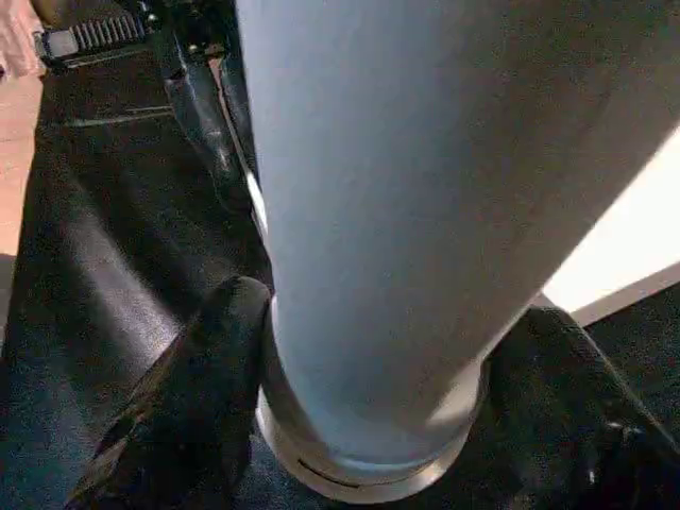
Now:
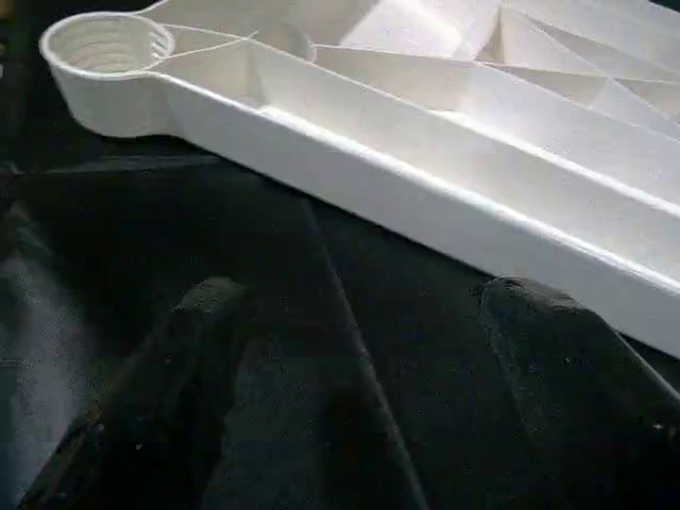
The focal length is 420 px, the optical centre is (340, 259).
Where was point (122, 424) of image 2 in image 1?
on the gripper
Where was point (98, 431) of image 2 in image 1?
on the gripper
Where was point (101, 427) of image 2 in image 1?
on the gripper
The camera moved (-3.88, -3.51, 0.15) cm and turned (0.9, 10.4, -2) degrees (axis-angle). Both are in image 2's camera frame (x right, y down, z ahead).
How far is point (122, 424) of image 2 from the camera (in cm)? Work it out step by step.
In image 1: it moves with the camera, so can't triangulate
Depth ~ 5.7 cm
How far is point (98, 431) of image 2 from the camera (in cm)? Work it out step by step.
In image 1: it moves with the camera, so can't triangulate
Depth ~ 5.6 cm
